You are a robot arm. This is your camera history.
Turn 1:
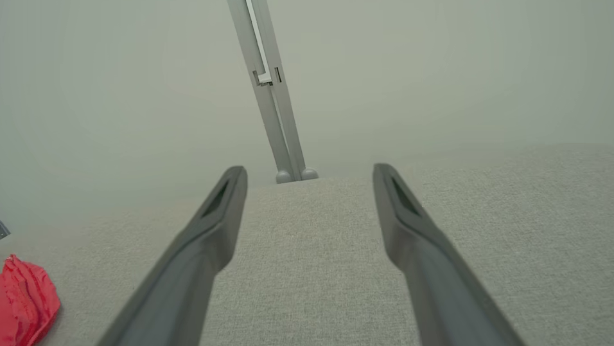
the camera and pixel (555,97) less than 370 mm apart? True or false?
false
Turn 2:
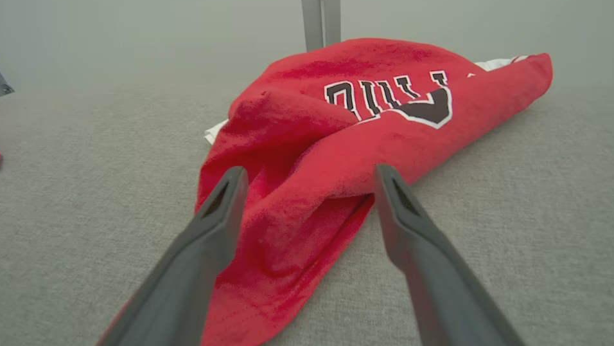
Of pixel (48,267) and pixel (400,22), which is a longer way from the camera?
pixel (400,22)
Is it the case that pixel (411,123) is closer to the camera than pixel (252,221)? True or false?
false
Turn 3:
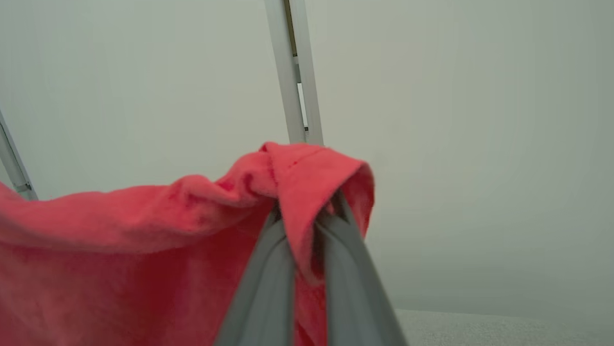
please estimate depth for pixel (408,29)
around 582 mm
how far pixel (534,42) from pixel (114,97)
around 956 mm
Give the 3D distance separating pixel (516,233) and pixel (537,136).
around 212 mm
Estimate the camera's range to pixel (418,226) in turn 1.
around 84 mm
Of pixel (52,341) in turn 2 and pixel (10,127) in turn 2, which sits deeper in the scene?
pixel (10,127) in turn 2
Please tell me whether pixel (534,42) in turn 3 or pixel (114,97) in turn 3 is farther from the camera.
pixel (114,97) in turn 3
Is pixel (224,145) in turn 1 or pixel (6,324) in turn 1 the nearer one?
pixel (6,324) in turn 1
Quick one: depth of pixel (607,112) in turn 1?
around 683 mm
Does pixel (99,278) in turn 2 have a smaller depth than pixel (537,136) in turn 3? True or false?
true
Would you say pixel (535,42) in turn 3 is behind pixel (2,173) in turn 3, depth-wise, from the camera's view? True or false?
false
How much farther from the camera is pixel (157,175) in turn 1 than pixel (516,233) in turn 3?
192 mm
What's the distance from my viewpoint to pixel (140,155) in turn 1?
around 844 mm
